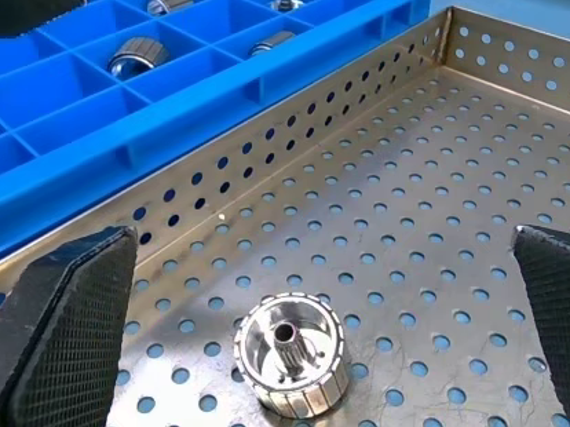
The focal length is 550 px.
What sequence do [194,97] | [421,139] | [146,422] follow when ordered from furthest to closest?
[421,139] > [194,97] > [146,422]

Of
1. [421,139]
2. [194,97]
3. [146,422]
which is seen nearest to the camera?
[146,422]

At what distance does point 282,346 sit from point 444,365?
0.218 feet

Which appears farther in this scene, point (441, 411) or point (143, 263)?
point (143, 263)

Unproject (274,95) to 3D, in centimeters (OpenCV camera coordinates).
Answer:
(-0.5, -5.6, 25.5)

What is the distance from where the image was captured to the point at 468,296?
22.2 cm

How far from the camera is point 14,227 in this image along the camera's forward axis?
184 mm

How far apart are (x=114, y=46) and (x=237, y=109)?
0.11 m

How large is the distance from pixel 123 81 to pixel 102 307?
0.686ft

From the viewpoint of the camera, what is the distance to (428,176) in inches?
10.86

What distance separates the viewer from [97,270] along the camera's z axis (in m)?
0.08

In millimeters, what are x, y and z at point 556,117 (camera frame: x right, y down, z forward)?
(157, -56, 316)

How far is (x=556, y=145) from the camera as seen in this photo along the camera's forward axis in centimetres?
29.7

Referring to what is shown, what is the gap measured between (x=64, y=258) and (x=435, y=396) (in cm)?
15.3

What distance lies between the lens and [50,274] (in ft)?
0.24

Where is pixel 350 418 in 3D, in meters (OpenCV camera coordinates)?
(0.022, 0.069, 0.186)

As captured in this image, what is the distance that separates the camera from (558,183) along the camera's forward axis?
27.3 cm

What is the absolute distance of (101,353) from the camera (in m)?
0.08

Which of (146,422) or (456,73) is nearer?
(146,422)

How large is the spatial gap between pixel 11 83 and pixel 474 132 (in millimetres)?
251

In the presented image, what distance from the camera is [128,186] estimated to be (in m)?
0.21

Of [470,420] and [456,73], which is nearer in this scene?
[470,420]

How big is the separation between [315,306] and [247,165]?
3.66 inches
